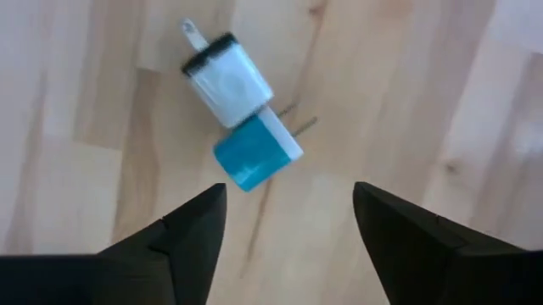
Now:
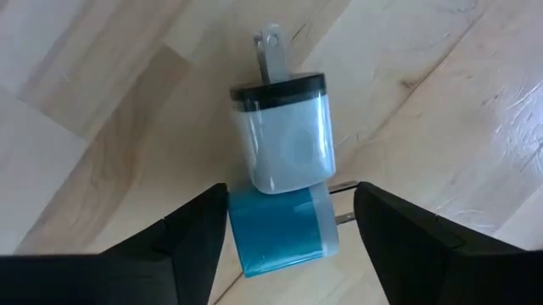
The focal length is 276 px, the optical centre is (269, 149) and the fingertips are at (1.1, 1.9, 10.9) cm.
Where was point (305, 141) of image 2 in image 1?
[236, 81]
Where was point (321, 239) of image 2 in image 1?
[284, 149]
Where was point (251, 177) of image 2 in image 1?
[218, 121]
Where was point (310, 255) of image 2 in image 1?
[281, 162]
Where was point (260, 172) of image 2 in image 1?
[221, 114]
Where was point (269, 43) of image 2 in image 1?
[185, 30]
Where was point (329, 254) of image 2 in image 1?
[296, 157]
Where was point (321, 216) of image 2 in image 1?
[276, 133]
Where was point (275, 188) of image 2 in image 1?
[233, 121]
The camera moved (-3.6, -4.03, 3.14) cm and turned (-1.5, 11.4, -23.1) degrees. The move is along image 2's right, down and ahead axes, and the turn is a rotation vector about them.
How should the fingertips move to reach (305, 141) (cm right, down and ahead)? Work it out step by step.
Match in image 1: (236, 81)
Lens distortion: small
Corrected for the turn = (236, 81) rotated by (1.5, -11.4, 23.1) degrees = (212, 52)
Parallax in x = 212 − 305 = -93 px
Pixels from centre = 212 − 269 = -57 px
Depth = (focal length × move right − pixels from centre × move ahead) / parallax = (276 × (-3.6) − (-57) × 3.14) / (-93) = (-993.6 − (-178.98)) / (-93) = -814.62 / (-93) = 8.8 cm
Right of the camera = (x − centre x) × depth / focal length = (305 − 269) × 8.8 / 276 = 1.1 cm
Down from the camera = (y − centre y) × depth / focal length = (141 − 149) × 8.8 / 276 = -0.3 cm
Offset = (right, down, depth) − fingertips = (1.1, -0.3, 8.8) − (1.1, 1.9, 10.9) = (0.0, -2.2, -2.1) cm
Is that point where the fingertips would close? no
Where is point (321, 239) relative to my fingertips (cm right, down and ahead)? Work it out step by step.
Match in image 1: (284, 149)
Lens distortion: small
Corrected for the turn = (284, 149) rotated by (1.5, -11.4, 23.1) degrees = (231, 137)
Parallax in y = 137 − 239 = -102 px
Pixels from centre = 137 − 149 = -12 px
Depth = (focal length × move down − pixels from centre × move ahead) / parallax = (276 × (-4.03) − (-12) × 3.14) / (-102) = (-1112.28 − (-37.68)) / (-102) = -1074.6 / (-102) = 10.5 cm
Right of the camera = (x − centre x) × depth / focal length = (321 − 269) × 10.5 / 276 = 2.0 cm
Down from the camera = (y − centre y) × depth / focal length = (239 − 149) × 10.5 / 276 = 3.4 cm
Offset = (right, down, depth) − fingertips = (2.0, 3.4, 10.5) − (1.1, 1.9, 10.9) = (0.9, 1.5, -0.4) cm
Is that point where the fingertips would close? maybe
